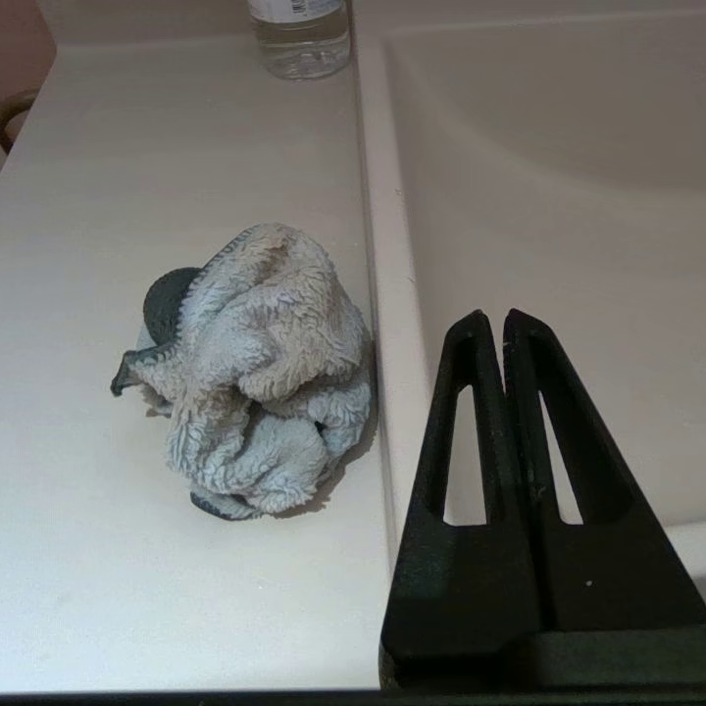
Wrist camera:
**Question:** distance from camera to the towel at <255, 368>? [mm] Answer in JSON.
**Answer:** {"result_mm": 212}

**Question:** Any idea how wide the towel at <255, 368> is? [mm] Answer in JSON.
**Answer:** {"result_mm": 80}

